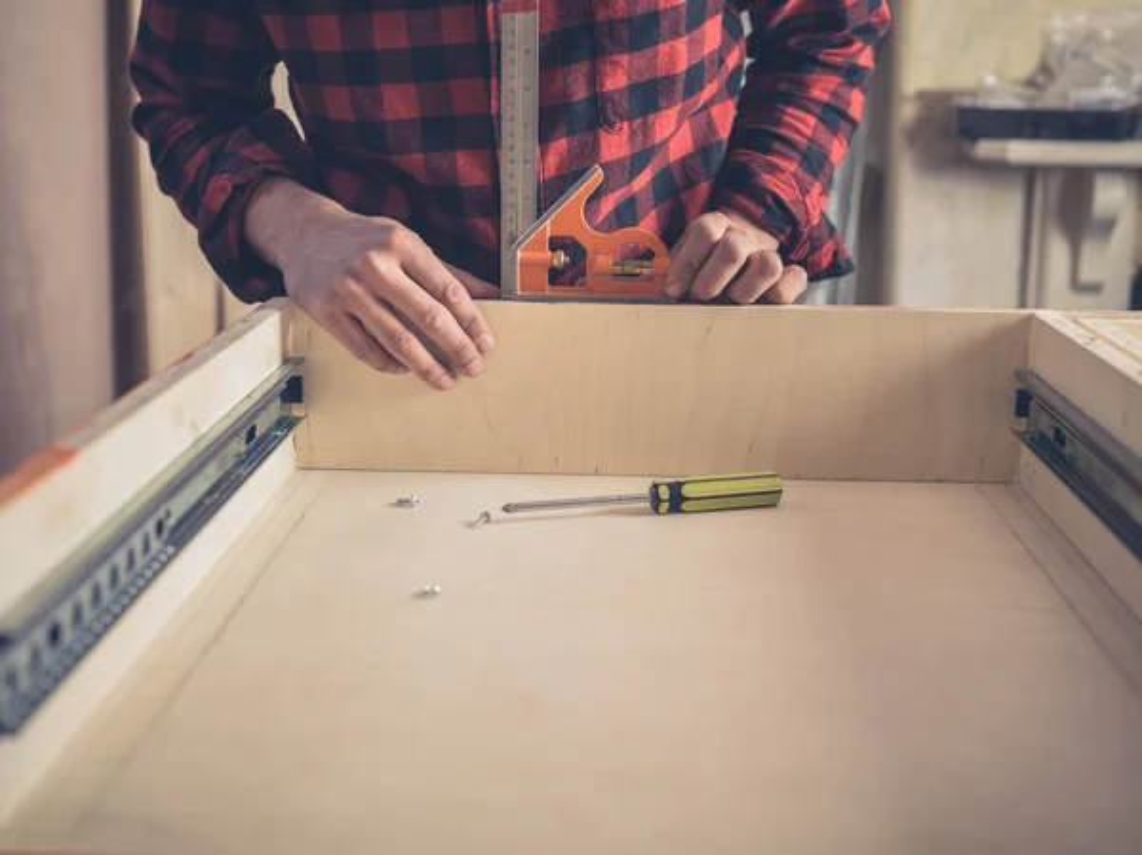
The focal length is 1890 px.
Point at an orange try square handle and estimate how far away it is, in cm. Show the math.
Position in the image: (596, 250)
Endpoints: (520, 238), (665, 271)
Size in the image = √((665 - 520)² + (271 - 238)²) = 149 px
True size ≈ 10.4 cm
Depth = focal length × true size / size in the image = 1890 × 10.4 / 149 = 131.9 cm
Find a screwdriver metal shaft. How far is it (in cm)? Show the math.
Position in the image: (573, 503)
Endpoints: (503, 509), (646, 497)
Size in the image = √((646 - 503)² + (509 - 497)²) = 144 px
True size ≈ 9.0 cm
Depth = focal length × true size / size in the image = 1890 × 9.0 / 144 = 118.1 cm
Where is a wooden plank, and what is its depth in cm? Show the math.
Position in the image: (689, 393)
Endpoints: (313, 404), (1009, 387)
Size in the image = √((1009 - 313)² + (404 - 387)²) = 696 px
True size ≈ 47.0 cm
Depth = focal length × true size / size in the image = 1890 × 47.0 / 696 = 127.6 cm
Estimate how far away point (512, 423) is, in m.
1.279
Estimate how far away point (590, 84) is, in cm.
139.3
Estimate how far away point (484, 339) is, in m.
1.256
